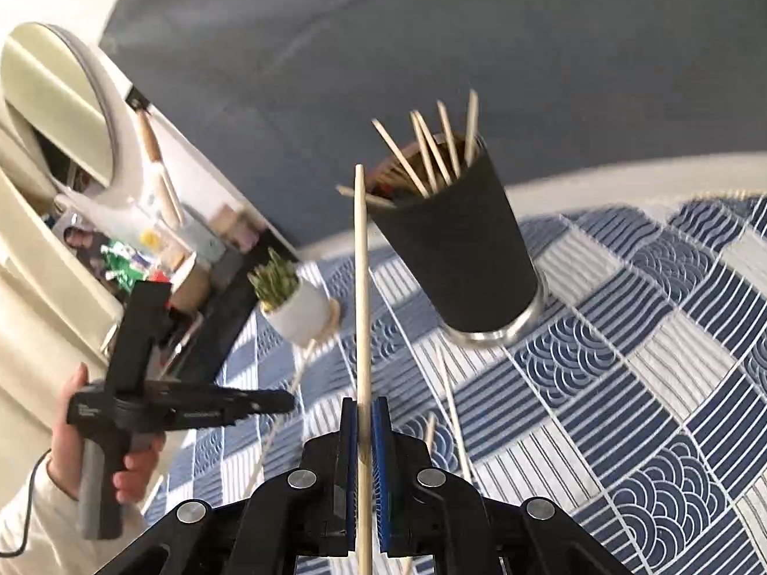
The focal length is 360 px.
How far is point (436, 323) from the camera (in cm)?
36.5
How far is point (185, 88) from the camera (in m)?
0.44
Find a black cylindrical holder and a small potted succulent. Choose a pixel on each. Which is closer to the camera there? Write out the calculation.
Black cylindrical holder: pixel (459, 240), depth ≈ 23.8 cm
Small potted succulent: pixel (298, 310), depth ≈ 43.2 cm
Comparison: 23.8 < 43.2
Closer to the camera: black cylindrical holder
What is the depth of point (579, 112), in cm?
28.7
